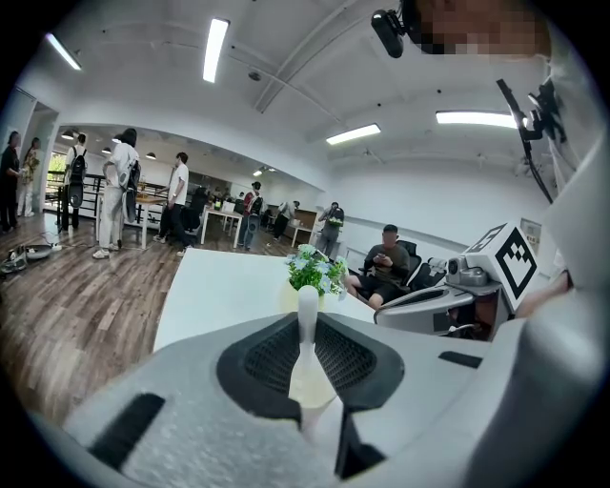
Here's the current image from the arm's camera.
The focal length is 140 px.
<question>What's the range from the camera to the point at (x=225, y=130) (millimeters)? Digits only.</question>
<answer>2562</answer>
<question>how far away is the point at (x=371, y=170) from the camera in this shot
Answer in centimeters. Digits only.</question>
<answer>344.1</answer>
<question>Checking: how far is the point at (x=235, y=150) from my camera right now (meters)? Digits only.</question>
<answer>2.861</answer>
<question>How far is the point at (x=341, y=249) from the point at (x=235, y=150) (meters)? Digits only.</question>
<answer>3.767</answer>
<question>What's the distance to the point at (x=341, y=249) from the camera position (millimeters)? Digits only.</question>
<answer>4025</answer>
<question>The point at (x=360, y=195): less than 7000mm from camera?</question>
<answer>yes</answer>
